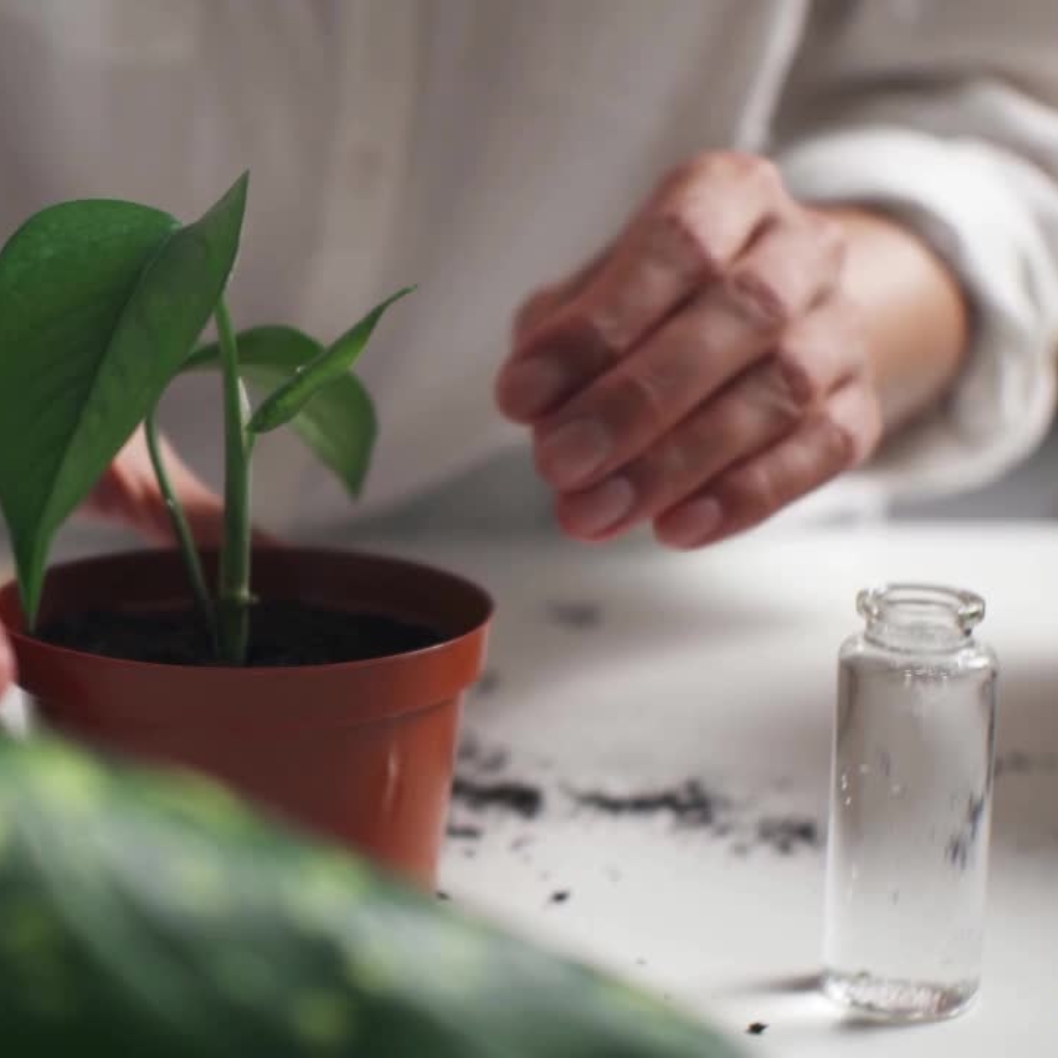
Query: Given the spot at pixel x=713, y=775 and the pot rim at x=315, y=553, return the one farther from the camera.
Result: The spot at pixel x=713, y=775
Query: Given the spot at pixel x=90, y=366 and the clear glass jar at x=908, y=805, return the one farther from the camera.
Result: The clear glass jar at x=908, y=805
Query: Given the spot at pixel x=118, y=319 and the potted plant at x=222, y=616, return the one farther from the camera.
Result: The potted plant at x=222, y=616
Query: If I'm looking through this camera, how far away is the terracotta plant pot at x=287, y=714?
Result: ~60.3 cm
